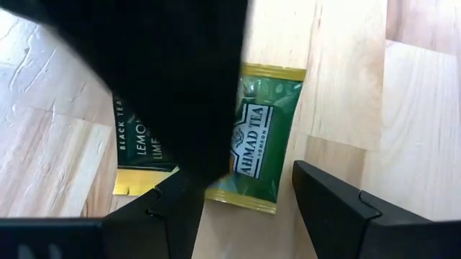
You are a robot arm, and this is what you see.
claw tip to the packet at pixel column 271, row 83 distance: 4 centimetres.
